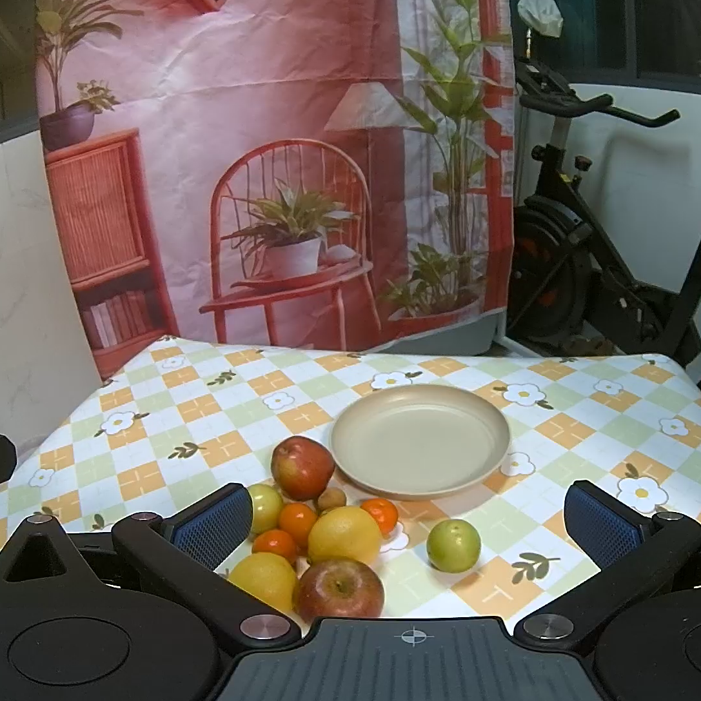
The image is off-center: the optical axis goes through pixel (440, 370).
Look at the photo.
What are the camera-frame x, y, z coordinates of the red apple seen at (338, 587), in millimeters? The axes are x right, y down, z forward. (-50, 151, 315)
